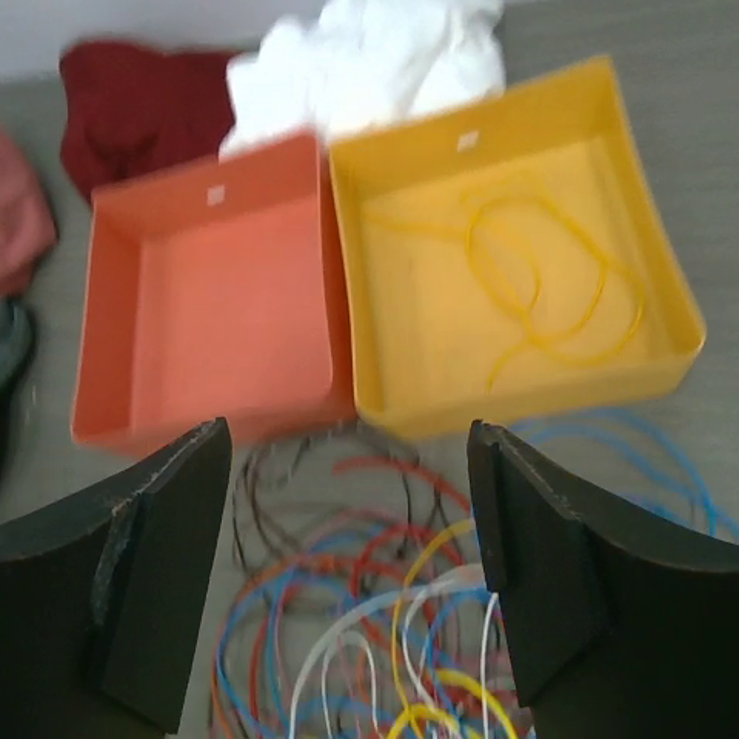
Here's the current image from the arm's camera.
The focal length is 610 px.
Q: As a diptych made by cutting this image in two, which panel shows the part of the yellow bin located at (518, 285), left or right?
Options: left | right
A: right
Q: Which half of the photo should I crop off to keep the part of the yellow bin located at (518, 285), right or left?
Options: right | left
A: left
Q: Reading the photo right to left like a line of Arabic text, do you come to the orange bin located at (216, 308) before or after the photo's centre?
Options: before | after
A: after
